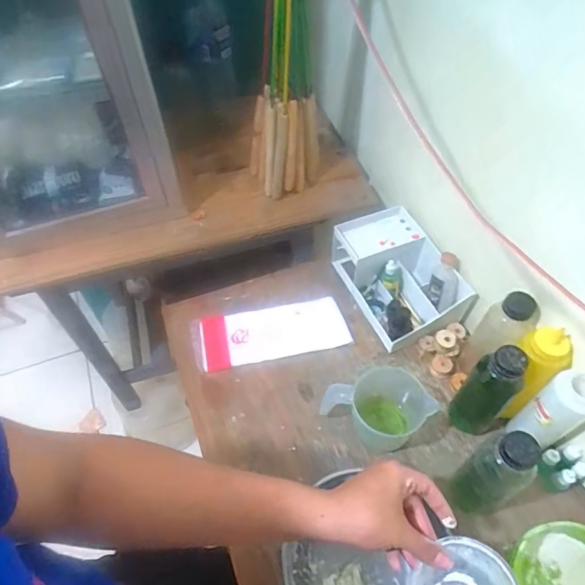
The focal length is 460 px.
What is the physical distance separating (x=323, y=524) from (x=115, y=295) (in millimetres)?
1175

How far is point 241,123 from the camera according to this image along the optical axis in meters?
1.02

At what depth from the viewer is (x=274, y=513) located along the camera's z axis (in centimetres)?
41.4

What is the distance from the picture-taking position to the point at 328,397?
2.174 feet

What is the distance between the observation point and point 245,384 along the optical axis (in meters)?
0.76

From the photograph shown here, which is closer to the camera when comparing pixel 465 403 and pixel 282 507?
pixel 282 507

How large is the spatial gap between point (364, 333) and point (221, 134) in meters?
0.54

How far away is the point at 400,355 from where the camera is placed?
794mm

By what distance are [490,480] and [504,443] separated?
2.39 inches

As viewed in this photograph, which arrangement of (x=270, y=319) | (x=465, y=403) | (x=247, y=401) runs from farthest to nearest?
(x=270, y=319) → (x=247, y=401) → (x=465, y=403)

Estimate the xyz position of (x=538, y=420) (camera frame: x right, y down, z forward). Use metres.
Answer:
(0.325, 0.168, 0.607)

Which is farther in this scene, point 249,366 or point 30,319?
point 30,319

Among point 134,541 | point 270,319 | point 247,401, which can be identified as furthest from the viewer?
point 270,319

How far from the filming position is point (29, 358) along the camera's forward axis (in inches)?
71.32

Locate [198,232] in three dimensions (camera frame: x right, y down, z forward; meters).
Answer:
(-0.175, -0.111, 0.853)

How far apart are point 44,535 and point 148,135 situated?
676mm

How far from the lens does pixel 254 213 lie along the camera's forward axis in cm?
87.6

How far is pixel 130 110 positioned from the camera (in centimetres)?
80.5

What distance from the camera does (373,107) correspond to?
95.2 cm

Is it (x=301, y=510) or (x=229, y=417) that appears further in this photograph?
(x=229, y=417)

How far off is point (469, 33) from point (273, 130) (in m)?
0.35

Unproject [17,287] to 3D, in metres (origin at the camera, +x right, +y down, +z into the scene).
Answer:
(-0.466, -0.009, 0.780)

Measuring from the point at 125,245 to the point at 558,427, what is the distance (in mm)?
728
